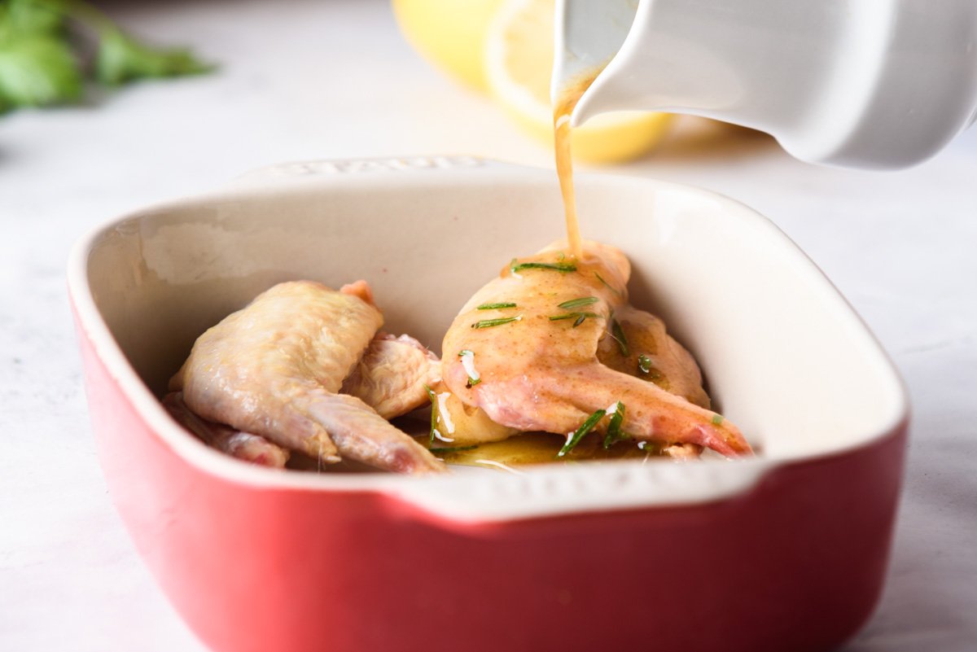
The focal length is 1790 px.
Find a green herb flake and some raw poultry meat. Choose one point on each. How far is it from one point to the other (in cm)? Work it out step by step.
Green herb flake: pixel (542, 266), depth ≈ 48.6 cm
Raw poultry meat: pixel (562, 353), depth ≈ 45.8 cm
Difference in the image plane ≈ 2.4 cm
Depth difference = 48.6 − 45.8 = 2.8 cm
Distance = √(difference in the image plane² + depth difference²) = √(2.4² + 2.8²) = 3.7 cm
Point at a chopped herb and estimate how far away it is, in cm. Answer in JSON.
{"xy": [433, 411], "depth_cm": 47.2}
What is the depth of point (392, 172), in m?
0.51
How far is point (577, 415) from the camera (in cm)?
44.9
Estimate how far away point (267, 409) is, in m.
0.44
